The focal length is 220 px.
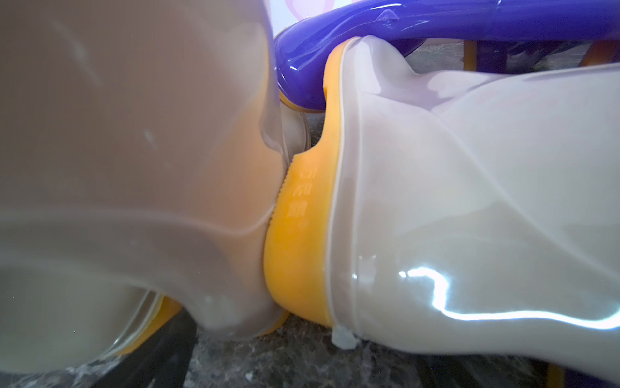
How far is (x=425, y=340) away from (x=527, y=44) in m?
0.211

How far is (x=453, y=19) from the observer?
0.170 metres

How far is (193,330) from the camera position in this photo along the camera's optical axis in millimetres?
92

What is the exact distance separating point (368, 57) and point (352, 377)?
175 mm

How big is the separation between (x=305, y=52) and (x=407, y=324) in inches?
7.68

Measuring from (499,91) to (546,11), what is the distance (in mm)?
121

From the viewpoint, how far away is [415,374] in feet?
0.403

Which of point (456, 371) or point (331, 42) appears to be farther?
point (331, 42)

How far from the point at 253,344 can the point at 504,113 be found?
161 mm

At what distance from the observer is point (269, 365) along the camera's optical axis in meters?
0.130

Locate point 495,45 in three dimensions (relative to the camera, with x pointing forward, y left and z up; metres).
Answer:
(0.177, -0.145, 0.109)

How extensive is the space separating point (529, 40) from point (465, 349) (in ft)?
0.641

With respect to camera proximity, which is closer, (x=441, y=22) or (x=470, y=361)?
(x=470, y=361)

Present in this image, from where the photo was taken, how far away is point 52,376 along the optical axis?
0.129m

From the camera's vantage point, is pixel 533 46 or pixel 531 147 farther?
pixel 533 46

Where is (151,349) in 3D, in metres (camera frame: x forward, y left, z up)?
(0.069, 0.051, -0.047)

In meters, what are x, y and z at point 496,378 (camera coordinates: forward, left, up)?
(0.061, -0.050, -0.046)

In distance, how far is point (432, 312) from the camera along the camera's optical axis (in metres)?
0.068

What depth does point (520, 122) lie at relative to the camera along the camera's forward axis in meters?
0.066

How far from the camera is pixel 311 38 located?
0.189 metres

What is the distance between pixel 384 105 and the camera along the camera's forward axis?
9.1cm

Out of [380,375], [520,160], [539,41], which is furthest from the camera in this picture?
[539,41]

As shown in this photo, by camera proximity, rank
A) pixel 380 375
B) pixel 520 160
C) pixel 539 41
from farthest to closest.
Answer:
pixel 539 41, pixel 380 375, pixel 520 160
